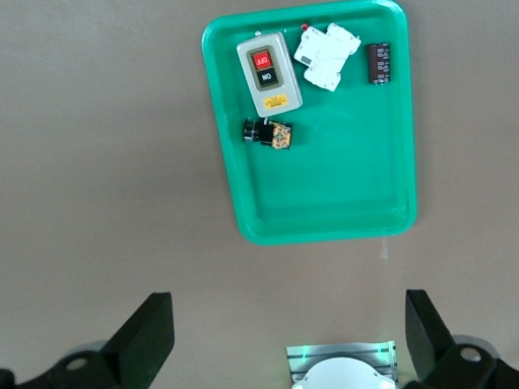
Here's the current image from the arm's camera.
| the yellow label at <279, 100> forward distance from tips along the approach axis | 35.5 cm |
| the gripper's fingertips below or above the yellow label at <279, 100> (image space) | below |
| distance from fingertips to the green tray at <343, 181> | 43.0 cm |
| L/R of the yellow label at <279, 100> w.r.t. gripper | left |
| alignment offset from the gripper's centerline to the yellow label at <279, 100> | left 3.7 cm and up 9.6 cm |
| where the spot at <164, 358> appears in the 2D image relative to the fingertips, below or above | below |
